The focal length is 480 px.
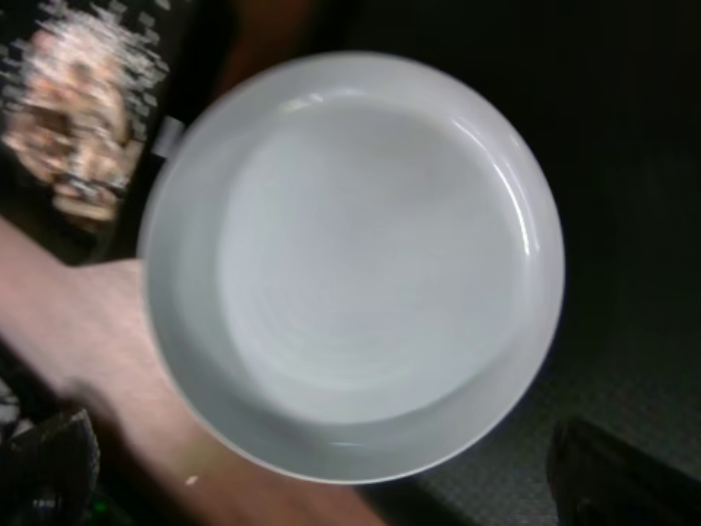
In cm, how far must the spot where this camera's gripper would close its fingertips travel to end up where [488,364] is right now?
13.9

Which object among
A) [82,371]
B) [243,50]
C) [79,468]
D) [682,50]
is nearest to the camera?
[79,468]

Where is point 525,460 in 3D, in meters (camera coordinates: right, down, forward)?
(0.075, 0.086, 0.210)

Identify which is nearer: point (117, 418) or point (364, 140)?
point (364, 140)

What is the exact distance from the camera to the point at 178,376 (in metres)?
0.225

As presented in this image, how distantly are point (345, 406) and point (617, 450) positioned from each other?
0.165 m

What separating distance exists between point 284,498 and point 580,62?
0.256m

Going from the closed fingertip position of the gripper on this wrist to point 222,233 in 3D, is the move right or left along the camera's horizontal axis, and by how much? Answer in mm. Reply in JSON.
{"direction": "left", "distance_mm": 62}

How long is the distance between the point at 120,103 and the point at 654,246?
31.0cm

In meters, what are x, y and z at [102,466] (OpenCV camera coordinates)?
(-0.165, 0.136, 0.303)

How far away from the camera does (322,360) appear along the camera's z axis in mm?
239

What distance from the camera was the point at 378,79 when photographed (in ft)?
0.719

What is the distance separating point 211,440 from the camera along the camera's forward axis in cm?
27.3

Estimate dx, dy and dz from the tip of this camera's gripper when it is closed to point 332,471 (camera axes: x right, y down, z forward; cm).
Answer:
(-0.2, 6.0, 12.0)

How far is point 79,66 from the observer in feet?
1.044

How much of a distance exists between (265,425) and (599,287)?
0.530 ft

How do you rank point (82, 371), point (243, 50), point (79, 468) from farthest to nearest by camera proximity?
point (82, 371) → point (243, 50) → point (79, 468)

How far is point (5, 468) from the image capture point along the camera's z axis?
6.6cm

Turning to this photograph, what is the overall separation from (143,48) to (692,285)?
32.4cm

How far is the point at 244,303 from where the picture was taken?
252mm

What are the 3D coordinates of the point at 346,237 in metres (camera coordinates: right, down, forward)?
(-0.002, -0.013, 0.240)

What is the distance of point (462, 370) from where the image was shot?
221 mm

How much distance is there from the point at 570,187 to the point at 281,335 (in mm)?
152

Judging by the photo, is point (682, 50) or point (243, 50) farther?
point (243, 50)

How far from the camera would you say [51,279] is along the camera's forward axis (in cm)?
32.7

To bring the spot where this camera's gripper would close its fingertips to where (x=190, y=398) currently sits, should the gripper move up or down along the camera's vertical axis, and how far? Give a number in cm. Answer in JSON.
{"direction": "down", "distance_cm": 3.0}

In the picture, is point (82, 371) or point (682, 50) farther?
point (82, 371)
